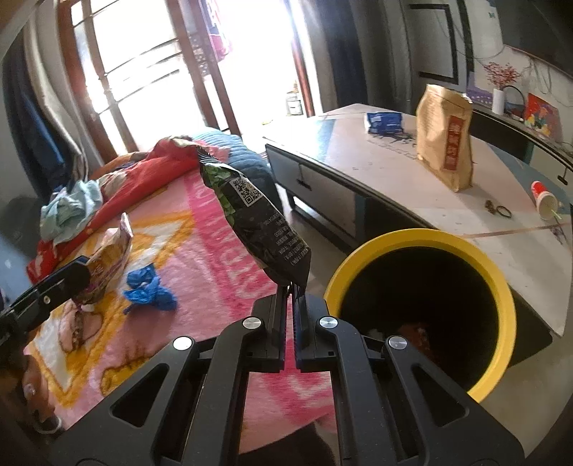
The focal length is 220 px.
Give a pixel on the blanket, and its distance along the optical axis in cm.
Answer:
(215, 229), 32.0 cm

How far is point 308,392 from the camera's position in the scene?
14.2cm

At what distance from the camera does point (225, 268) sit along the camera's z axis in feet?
0.859

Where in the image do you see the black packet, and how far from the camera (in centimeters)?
[257, 218], 8.9 centimeters

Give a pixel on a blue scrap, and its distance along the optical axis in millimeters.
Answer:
(148, 288), 229 millimeters

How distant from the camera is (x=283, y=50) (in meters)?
1.950

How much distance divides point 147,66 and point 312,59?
1230 mm

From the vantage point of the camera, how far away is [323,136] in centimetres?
85.1

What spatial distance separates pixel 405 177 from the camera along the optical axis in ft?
1.752

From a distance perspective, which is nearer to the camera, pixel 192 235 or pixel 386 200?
pixel 192 235

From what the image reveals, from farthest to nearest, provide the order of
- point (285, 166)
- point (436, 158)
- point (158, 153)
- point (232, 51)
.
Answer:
point (232, 51) → point (285, 166) → point (158, 153) → point (436, 158)

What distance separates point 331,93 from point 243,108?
1.182 metres

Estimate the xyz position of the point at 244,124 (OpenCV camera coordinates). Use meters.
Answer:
(-0.514, -1.271, 2.455)

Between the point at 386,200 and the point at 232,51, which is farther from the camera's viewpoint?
the point at 232,51

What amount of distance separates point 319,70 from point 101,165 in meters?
1.763

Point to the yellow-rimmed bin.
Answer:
[501, 286]

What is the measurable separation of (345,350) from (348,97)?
196.5 centimetres

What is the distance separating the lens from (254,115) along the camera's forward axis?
248.6cm

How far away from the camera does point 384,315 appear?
0.397m

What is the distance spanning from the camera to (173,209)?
1.313 feet

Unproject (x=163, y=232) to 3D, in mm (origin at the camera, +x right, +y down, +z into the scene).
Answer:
(-218, 7, 350)
